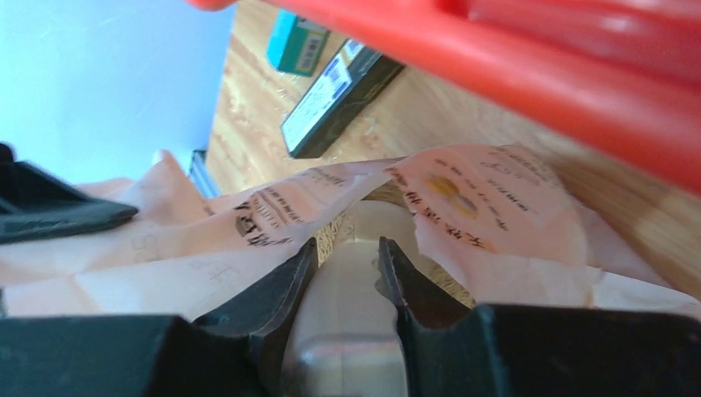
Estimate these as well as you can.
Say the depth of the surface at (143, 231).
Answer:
Its depth is about 13.5 centimeters.
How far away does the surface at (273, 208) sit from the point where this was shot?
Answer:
Estimated at 15.3 centimeters.
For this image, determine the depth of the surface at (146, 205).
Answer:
Close to 14.7 centimeters.
